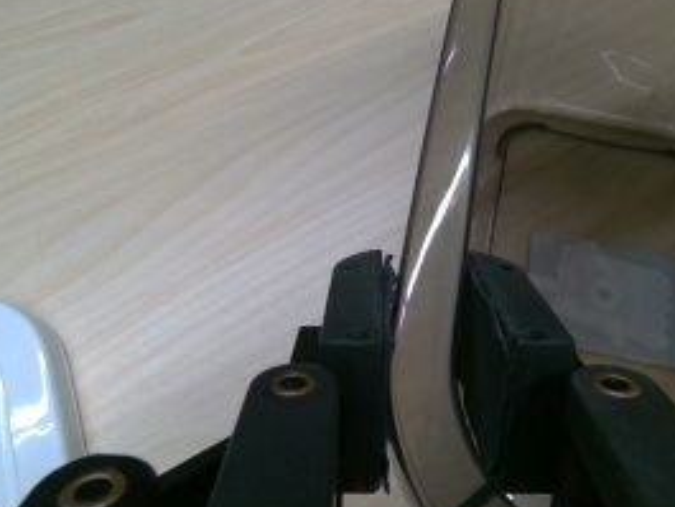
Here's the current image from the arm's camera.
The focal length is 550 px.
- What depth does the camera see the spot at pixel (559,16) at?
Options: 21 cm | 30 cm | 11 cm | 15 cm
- 30 cm
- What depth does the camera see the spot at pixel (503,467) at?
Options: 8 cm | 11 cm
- 8 cm
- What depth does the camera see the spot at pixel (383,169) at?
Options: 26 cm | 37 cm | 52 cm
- 26 cm
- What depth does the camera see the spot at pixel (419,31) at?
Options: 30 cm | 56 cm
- 30 cm
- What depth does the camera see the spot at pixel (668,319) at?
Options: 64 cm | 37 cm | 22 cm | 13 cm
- 22 cm
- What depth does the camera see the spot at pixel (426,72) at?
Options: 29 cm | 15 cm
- 29 cm
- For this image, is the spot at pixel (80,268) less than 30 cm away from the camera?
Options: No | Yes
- Yes
